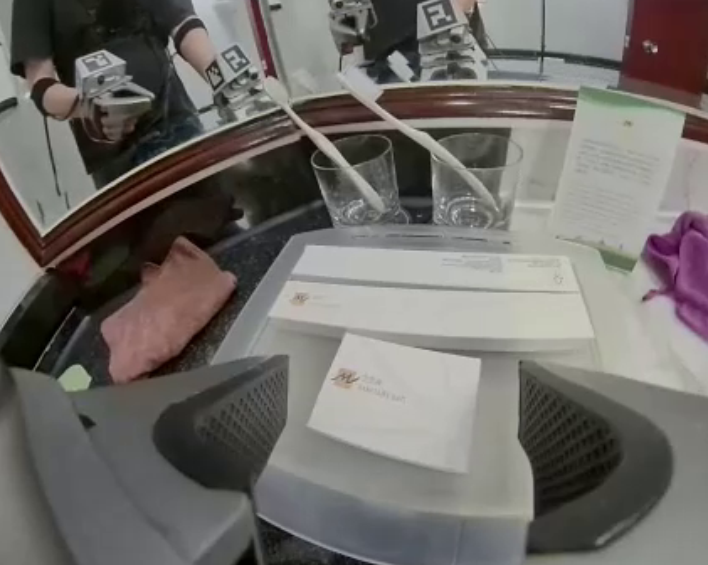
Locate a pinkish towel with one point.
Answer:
(160, 303)

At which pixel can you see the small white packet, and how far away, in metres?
[392,404], 0.111 metres

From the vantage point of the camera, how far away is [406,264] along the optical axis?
6.28 inches

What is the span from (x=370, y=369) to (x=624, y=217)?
0.232 metres

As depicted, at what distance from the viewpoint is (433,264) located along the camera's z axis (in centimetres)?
15.4

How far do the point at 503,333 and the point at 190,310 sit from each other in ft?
0.874

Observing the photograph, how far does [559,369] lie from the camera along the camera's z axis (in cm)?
6.5

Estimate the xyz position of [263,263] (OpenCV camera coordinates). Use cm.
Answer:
(-10.2, -2.0, 28.5)

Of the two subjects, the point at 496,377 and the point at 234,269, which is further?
the point at 234,269

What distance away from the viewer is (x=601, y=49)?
81.8cm

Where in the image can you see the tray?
[367,522]

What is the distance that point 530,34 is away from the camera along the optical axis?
966 millimetres

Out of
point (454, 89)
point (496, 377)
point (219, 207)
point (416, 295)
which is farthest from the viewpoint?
point (219, 207)

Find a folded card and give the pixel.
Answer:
(607, 189)

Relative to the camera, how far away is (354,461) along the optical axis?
10.6 centimetres

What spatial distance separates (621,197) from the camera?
0.127 metres

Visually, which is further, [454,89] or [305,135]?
[305,135]

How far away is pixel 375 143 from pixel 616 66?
2551mm

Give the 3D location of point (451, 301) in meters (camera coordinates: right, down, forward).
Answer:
(0.054, 0.012, 0.135)

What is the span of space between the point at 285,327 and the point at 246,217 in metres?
0.211

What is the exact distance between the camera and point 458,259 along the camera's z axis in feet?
0.495

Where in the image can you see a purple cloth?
[705,278]
